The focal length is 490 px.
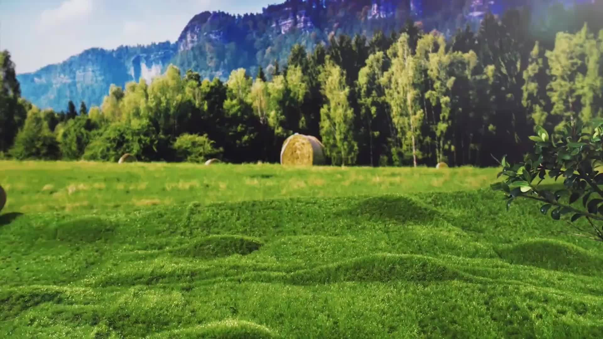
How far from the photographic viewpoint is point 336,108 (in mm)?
15359

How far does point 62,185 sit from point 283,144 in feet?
21.3

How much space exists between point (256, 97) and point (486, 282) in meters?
10.8

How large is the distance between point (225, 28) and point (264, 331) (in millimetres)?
11545

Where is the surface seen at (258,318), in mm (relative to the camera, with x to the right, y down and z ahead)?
(-490, 1691, 5590)

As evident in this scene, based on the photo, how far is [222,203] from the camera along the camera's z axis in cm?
959

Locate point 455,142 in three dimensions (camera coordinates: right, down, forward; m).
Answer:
(4.58, -0.79, 14.64)

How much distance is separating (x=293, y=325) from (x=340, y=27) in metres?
12.5

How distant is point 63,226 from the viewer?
28.8 ft

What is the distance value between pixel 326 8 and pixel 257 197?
834cm

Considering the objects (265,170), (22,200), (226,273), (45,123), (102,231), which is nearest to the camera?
(226,273)

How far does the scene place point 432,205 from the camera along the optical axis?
9469mm

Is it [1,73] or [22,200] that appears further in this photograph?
[1,73]

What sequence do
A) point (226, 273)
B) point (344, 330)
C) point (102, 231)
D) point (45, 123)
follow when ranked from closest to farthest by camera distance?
point (344, 330) → point (226, 273) → point (102, 231) → point (45, 123)

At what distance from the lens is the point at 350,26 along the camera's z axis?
52.3 ft

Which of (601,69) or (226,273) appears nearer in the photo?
(226,273)

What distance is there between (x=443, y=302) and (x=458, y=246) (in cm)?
220

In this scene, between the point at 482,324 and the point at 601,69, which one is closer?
the point at 482,324

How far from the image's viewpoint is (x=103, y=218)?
354 inches

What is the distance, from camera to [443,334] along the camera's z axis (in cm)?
530

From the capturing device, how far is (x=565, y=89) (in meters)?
14.5

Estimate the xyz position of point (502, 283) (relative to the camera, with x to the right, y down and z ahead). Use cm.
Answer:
(255, 146, 627)

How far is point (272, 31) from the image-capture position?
15.5 meters
